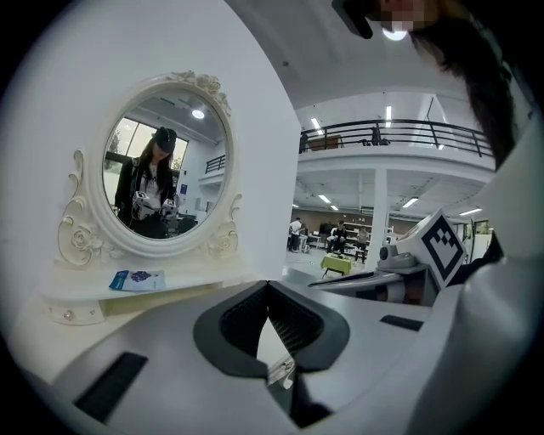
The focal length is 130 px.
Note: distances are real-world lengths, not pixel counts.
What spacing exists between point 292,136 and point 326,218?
16.898 ft

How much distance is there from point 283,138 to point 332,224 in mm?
5363

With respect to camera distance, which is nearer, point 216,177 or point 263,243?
point 216,177

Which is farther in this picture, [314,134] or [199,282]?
[314,134]

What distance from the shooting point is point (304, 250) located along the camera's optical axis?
5344 mm

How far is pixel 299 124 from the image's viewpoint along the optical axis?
3.582 ft

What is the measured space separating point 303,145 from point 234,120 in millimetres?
3463

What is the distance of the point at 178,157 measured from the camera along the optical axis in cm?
37.7

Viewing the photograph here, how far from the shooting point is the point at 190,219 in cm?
43.8

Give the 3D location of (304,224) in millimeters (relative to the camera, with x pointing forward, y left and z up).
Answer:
(5601, -1538, -362)

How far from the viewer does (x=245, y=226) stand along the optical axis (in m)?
0.637

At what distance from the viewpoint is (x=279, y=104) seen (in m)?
0.767

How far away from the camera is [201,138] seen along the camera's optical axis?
0.425m

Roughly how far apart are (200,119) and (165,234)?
0.457 metres

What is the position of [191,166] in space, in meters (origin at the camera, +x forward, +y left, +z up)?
(0.420, 0.296, 0.191)

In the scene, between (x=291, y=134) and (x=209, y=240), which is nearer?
(x=209, y=240)

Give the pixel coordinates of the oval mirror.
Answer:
[166,166]

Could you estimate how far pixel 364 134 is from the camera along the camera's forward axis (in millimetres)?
2567
